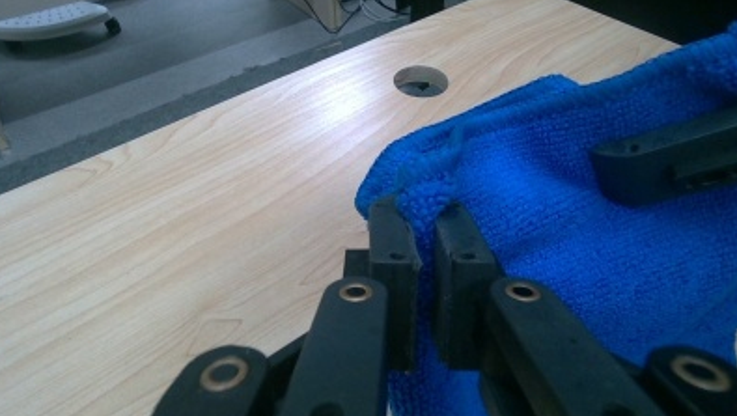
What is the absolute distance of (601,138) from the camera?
0.118 m

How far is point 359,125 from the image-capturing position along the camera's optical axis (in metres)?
0.325

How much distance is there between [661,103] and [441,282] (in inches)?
3.35

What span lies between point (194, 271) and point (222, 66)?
134.5 cm

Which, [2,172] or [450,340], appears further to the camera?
[2,172]

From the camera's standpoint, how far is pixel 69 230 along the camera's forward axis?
26.2 cm

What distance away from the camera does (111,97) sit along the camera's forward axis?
130.0 centimetres

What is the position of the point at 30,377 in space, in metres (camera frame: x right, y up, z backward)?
(-0.170, -0.085, -0.204)

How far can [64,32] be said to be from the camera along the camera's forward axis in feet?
4.687

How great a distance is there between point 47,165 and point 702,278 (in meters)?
1.408

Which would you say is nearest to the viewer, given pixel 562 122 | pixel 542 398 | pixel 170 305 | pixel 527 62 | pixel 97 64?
pixel 542 398

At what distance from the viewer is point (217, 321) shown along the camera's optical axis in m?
0.222

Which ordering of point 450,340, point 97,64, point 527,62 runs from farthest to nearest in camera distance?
point 97,64 > point 527,62 > point 450,340

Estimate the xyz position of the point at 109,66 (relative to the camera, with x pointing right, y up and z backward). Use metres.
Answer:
(-0.906, 0.496, -1.408)

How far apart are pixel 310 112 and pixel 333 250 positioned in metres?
0.139

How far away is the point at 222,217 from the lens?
0.878ft

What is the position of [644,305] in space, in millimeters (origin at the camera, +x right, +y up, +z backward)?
(75, -26, -109)

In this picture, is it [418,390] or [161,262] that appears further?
[161,262]

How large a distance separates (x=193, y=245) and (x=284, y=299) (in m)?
0.072

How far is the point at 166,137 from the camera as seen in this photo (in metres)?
0.318

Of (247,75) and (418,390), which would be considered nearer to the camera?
(418,390)

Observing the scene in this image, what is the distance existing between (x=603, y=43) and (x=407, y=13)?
1.363m

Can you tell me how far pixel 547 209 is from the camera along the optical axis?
10.8 cm
